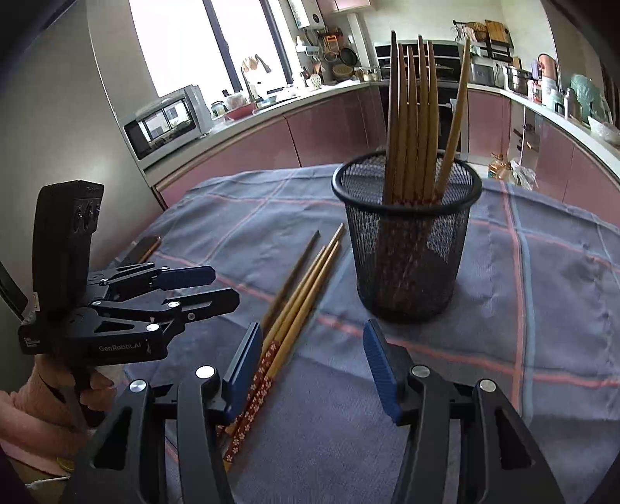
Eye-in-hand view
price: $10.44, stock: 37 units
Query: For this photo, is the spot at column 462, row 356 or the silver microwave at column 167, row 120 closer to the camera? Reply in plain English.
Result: the spot at column 462, row 356
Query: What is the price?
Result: $10.44
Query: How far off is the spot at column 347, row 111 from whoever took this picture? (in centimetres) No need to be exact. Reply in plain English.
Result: Its depth is about 149 centimetres.
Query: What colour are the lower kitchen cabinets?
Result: The lower kitchen cabinets are pink.
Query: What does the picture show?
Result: A kitchen table with a checked cloth holds a black mesh cup of chopsticks and a few loose chopsticks, with black grippers in front and a hand at the left.
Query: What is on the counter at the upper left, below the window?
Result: It is a silver microwave.
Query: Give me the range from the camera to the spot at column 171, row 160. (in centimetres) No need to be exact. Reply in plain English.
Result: It's 61 centimetres away.
